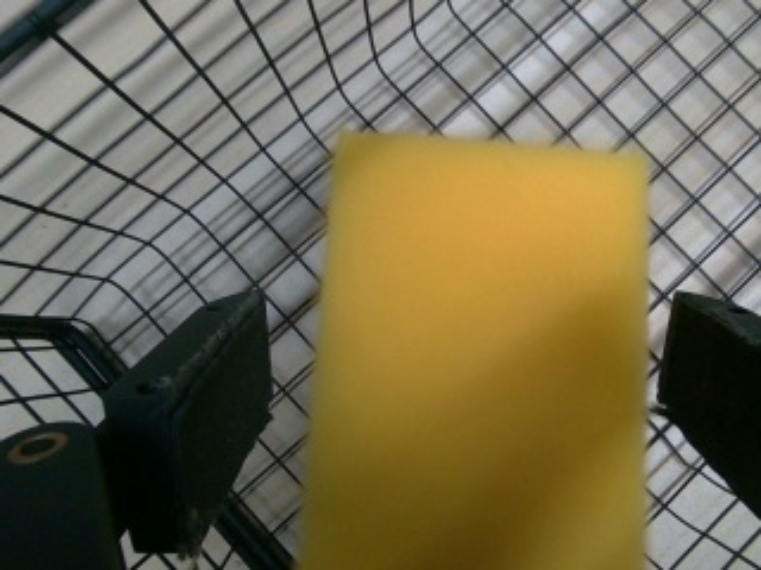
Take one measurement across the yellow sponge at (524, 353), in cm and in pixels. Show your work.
Real size: about 6.8 cm
Edge pixels: (319, 351), (645, 355)
Size in pixels = sqrt((645 - 319)^2 + (355 - 351)^2) = 326 px
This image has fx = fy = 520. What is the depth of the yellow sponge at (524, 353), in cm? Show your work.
Distance from the camera = focal length * real size / size in pixels = 520 * 6.8 / 326 = 10.8 cm
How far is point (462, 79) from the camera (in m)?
0.145
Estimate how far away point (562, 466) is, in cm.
10.5
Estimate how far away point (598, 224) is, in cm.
11.0
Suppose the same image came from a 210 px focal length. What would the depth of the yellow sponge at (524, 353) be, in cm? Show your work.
Distance from the camera = focal length * real size / size in pixels = 210 * 6.8 / 326 = 4.4 cm
